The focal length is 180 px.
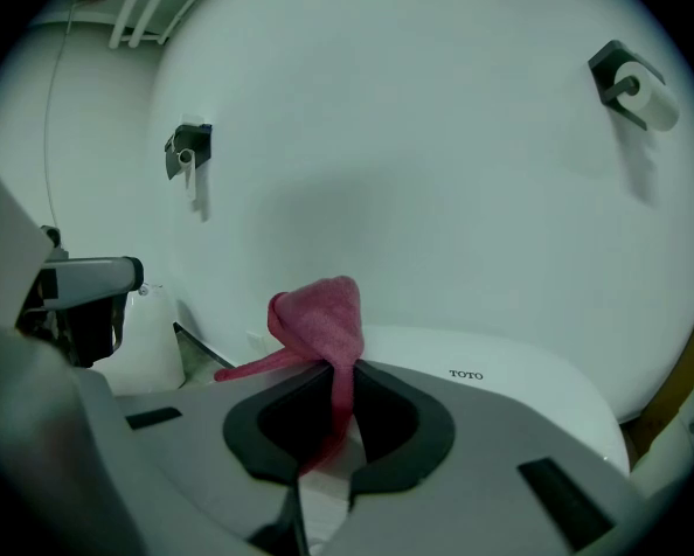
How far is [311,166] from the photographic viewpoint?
301 mm

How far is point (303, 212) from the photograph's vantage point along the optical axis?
1.117ft

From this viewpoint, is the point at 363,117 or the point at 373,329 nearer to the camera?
the point at 363,117

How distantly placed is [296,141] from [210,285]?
63.0cm

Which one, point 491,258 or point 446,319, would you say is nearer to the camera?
point 491,258

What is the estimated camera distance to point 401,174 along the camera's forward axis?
9.88 inches

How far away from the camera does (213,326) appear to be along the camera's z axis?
2.425 feet

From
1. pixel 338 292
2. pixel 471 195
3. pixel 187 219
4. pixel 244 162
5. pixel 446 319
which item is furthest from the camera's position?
pixel 187 219

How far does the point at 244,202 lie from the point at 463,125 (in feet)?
1.608

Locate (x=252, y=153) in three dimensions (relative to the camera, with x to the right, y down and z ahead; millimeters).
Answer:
(-226, -299, 341)

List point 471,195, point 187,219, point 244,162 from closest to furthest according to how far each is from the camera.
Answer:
point 471,195 < point 244,162 < point 187,219

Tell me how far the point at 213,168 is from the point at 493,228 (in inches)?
28.04

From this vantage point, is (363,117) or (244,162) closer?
(363,117)

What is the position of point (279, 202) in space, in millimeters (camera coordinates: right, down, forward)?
(-147, -165, 355)

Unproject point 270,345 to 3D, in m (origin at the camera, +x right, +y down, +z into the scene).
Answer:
(-0.257, 0.228, 0.550)

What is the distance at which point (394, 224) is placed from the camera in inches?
11.12

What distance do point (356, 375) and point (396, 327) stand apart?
0.267m

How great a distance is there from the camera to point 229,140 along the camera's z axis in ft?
1.161

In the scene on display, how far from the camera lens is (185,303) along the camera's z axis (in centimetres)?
85.3

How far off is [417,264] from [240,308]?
58.0cm

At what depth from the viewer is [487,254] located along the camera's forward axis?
0.237m

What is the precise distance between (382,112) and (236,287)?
0.605m

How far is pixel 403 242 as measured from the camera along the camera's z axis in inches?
11.27
